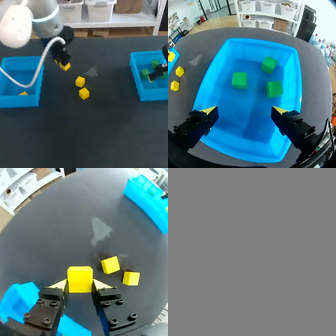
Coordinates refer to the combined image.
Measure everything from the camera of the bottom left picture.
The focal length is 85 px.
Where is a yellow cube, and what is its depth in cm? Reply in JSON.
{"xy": [80, 279], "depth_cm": 10.4}
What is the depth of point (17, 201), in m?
0.89
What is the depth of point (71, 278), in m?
0.10
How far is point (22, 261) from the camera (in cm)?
19.3
